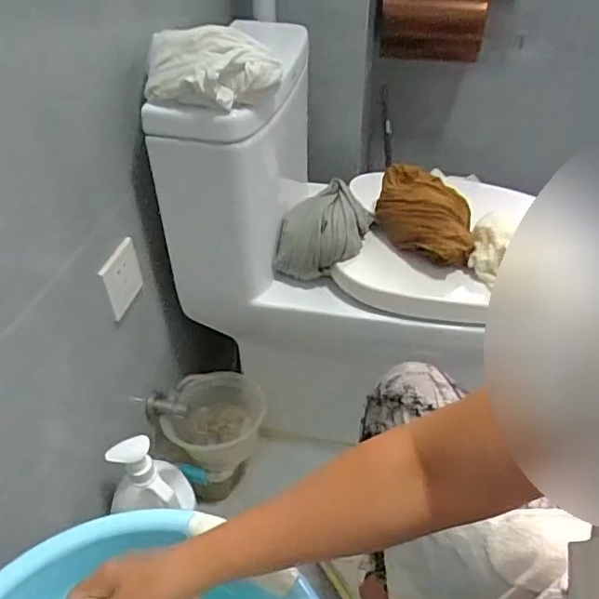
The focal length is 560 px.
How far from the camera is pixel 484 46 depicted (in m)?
1.196

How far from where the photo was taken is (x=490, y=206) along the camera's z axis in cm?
100.7

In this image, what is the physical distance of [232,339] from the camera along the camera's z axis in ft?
3.223

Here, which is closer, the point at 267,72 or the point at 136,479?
the point at 267,72

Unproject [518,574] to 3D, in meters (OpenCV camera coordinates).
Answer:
(0.203, 0.254, 0.516)

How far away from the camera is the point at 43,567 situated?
0.506 meters

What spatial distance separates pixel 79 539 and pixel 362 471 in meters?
0.291

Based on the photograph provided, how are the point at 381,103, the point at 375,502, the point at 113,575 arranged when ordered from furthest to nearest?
the point at 381,103
the point at 113,575
the point at 375,502

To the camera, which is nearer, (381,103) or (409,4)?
(409,4)

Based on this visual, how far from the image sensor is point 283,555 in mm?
430

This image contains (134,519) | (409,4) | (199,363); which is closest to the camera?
(134,519)

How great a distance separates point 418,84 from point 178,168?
74.1 centimetres

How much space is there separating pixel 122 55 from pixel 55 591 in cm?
61.8

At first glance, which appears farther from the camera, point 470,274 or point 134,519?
point 470,274

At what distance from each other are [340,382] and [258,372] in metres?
0.152

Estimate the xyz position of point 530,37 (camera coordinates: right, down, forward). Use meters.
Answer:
(0.499, -0.565, 1.204)

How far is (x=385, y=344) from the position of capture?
0.888 metres

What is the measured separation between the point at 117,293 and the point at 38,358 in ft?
0.536

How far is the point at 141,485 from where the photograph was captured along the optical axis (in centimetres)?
79.5

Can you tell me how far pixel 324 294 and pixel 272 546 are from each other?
1.635 feet

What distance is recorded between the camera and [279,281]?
2.944 feet

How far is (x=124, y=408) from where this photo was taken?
0.945 meters

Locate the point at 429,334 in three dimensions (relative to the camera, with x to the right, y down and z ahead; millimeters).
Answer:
(199, 53, 854)
